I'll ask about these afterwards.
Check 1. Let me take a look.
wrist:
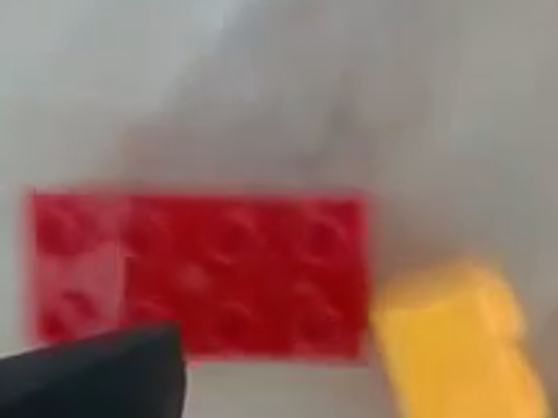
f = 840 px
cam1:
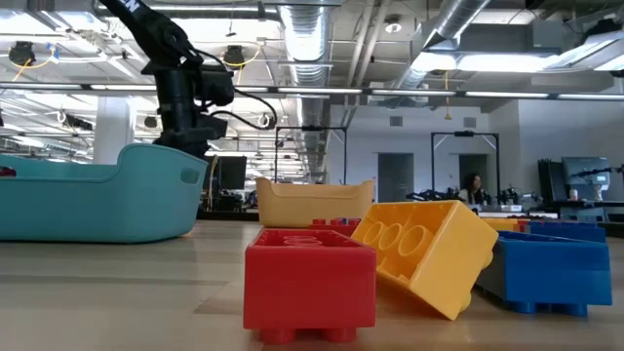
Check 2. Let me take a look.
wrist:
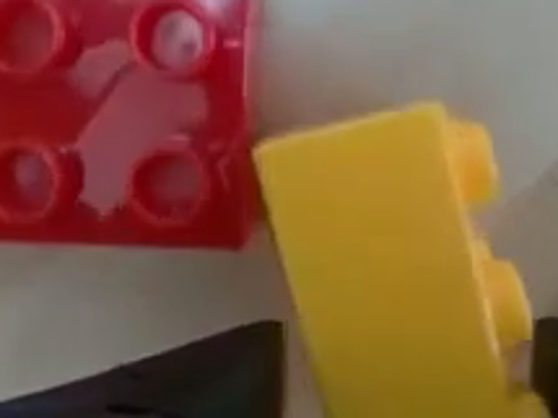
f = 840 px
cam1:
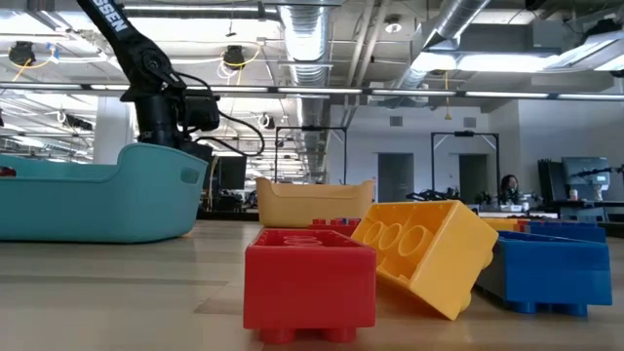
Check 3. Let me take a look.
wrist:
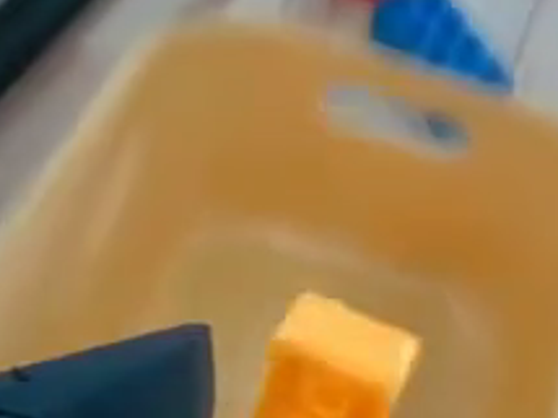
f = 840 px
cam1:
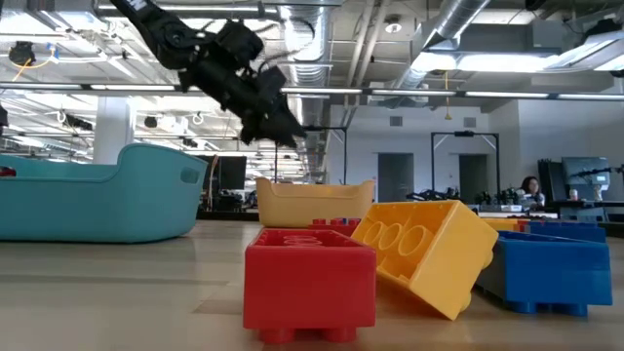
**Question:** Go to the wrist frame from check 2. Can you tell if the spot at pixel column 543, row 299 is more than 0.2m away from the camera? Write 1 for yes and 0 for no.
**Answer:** 0

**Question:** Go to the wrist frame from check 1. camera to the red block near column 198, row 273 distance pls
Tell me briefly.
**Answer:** The camera is 0.147m from the red block near column 198, row 273.

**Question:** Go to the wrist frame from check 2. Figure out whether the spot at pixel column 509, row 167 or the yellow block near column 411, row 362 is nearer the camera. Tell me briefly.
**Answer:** The yellow block near column 411, row 362 is closer to the camera.

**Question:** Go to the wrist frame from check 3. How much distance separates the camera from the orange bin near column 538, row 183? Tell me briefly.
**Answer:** Around 0.233m.

